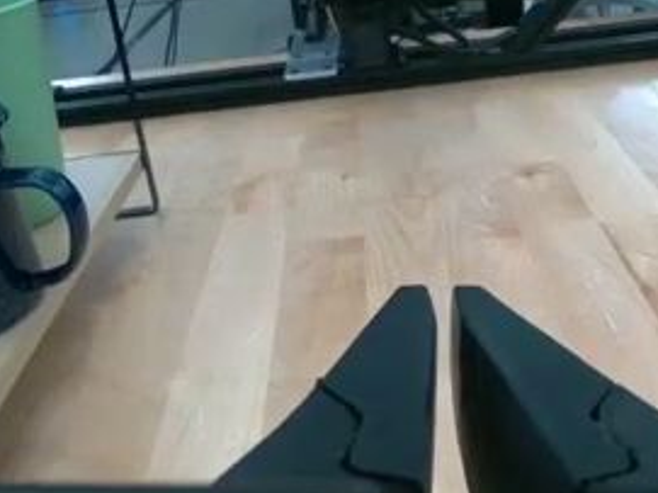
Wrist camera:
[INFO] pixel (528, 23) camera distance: 70.8 cm
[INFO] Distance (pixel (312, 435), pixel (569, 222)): 42.4 cm
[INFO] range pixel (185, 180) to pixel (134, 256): 11.4 cm
